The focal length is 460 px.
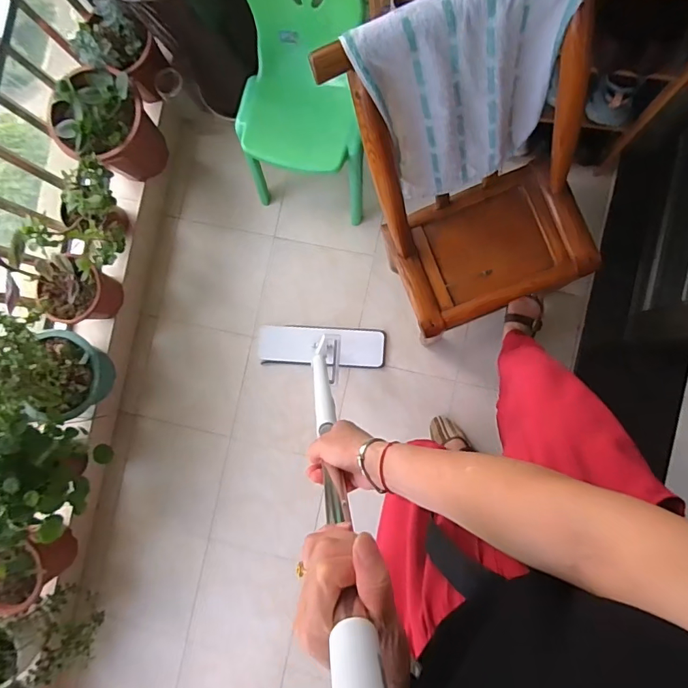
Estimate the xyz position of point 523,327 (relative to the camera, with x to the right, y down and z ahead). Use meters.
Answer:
(0.439, -0.040, 1.113)

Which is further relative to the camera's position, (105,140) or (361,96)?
(105,140)

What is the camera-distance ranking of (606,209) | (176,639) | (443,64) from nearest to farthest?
(443,64), (606,209), (176,639)

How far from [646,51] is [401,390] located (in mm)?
889

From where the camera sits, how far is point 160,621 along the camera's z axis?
4.414 ft

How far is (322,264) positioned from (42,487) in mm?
868

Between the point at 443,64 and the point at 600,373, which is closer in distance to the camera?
the point at 443,64

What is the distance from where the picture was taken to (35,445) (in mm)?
1052

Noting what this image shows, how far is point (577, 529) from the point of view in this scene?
0.928ft

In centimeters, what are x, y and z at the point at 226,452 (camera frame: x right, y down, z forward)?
(-33.9, 31.7, 136.0)

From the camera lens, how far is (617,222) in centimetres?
119.7

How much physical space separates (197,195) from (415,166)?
837mm

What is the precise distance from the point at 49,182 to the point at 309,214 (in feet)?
2.222

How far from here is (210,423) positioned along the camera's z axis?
137.9cm

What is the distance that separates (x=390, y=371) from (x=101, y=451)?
30.37 inches

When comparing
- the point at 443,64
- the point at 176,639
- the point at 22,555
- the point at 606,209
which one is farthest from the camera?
the point at 176,639

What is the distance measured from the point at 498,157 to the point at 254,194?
76.9 cm

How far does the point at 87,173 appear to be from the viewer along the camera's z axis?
3.589 ft

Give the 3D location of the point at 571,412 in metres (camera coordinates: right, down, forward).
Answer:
(0.302, 0.091, 0.598)

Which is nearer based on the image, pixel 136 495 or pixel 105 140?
pixel 105 140

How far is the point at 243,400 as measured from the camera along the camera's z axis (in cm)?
135.4

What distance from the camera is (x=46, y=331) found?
114.0cm

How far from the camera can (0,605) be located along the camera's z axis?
3.694ft
